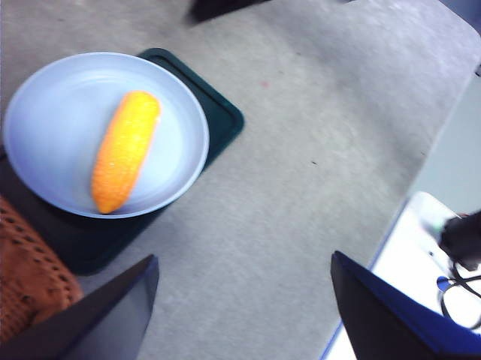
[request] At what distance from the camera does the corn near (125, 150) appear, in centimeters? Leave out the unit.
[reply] 35.3
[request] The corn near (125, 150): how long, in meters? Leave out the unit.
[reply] 0.144
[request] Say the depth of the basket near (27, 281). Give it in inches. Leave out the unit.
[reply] 11.5
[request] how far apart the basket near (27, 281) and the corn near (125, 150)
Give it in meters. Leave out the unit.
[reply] 0.146
